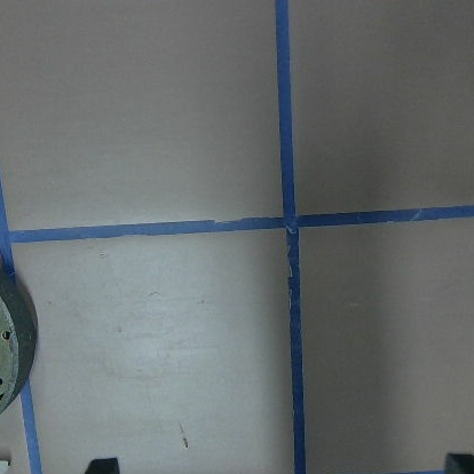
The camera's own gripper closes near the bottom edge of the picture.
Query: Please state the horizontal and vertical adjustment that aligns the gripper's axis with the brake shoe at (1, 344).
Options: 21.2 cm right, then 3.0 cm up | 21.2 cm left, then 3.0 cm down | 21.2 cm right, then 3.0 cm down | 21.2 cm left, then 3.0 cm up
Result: 21.2 cm left, then 3.0 cm down
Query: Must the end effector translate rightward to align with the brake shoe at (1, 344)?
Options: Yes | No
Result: No
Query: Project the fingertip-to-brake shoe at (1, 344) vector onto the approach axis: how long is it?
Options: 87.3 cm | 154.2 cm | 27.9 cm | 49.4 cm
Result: 27.9 cm
